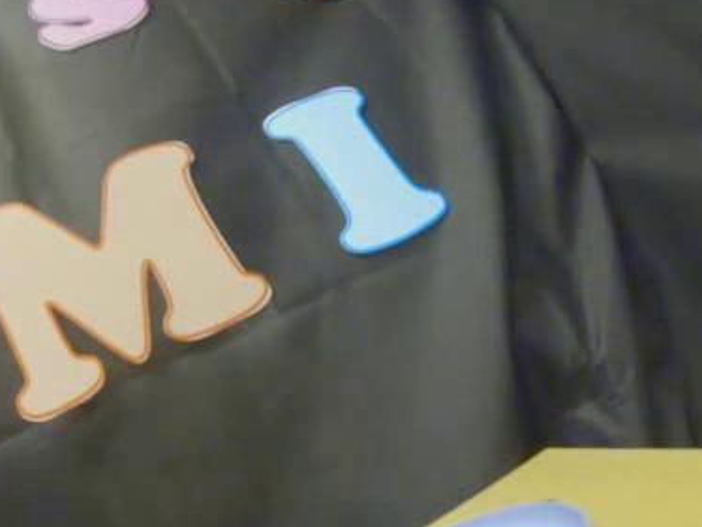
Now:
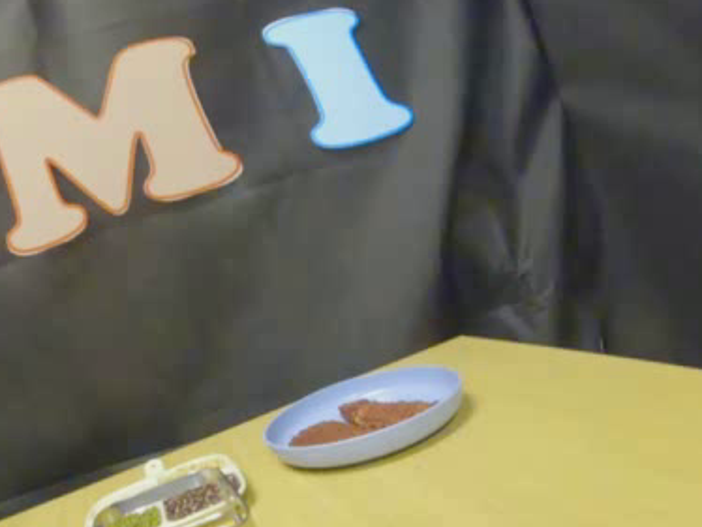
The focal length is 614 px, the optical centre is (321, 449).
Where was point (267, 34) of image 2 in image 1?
[268, 127]
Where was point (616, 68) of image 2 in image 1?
[640, 114]
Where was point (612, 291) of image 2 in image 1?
[689, 363]
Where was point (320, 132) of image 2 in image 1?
[349, 235]
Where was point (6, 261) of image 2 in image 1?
[20, 428]
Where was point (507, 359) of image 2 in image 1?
[612, 473]
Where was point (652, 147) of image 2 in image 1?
[699, 195]
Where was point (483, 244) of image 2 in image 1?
[550, 338]
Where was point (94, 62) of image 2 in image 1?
[84, 181]
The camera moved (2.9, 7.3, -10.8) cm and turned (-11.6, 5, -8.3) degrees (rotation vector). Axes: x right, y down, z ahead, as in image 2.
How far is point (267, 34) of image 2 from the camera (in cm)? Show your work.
In image 1: (268, 127)
Lens distortion: too large to triangulate
Depth ≈ 76.2 cm
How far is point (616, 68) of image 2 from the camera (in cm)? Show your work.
In image 1: (640, 114)
Lens distortion: too large to triangulate
Depth ≈ 73.0 cm
